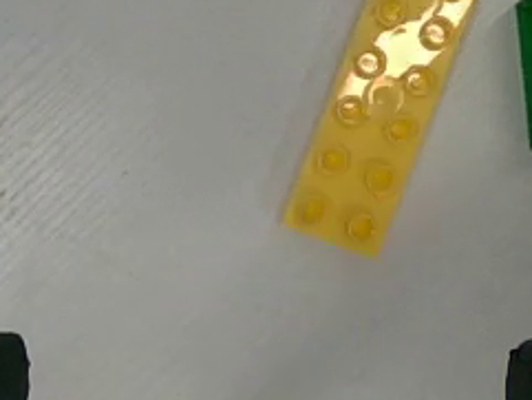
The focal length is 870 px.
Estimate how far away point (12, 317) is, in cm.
27.1
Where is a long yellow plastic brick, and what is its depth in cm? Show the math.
Position in the image: (387, 98)
Edges: (337, 78), (432, 114)
Apparent size = √((432 - 337)² + (114 - 78)²) = 102 px
True size ≈ 3.1 cm
Distance from the camera = focal length · true size / apparent size = 870 · 3.1 / 102 = 26.4 cm
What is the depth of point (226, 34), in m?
0.270
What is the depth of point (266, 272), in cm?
27.6
